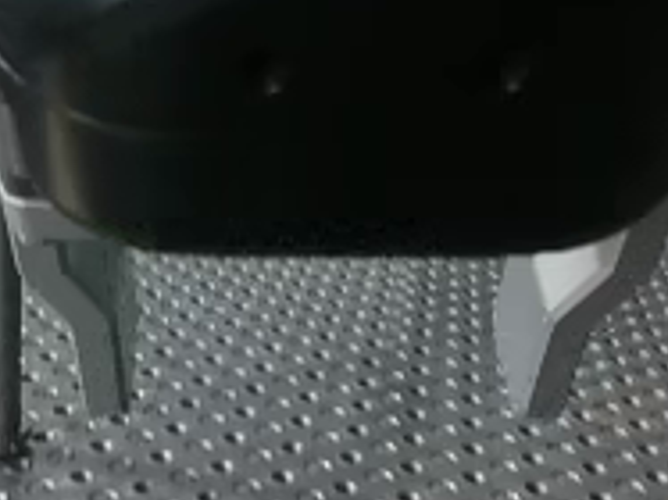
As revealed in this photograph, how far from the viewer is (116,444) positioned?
1.131ft

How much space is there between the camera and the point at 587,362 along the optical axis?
457 millimetres

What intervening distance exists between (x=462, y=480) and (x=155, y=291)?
18.8 centimetres

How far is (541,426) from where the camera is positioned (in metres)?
0.395

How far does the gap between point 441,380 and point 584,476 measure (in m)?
0.078

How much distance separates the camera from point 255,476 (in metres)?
0.338

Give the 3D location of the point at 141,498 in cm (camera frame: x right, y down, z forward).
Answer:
(-5.8, 7.4, 31.7)

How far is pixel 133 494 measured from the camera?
31.8cm

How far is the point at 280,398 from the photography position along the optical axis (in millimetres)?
393

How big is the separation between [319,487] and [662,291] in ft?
0.924

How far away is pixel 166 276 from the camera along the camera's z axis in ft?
1.641

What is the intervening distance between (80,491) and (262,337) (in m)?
0.143

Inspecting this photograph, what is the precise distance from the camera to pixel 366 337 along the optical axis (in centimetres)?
45.8

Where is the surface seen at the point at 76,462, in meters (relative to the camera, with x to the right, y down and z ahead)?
(-0.081, 0.067, 0.332)

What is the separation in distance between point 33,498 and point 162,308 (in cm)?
16.0

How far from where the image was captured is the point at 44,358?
0.405 m

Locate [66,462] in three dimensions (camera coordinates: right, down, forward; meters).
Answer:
(-0.084, 0.067, 0.331)
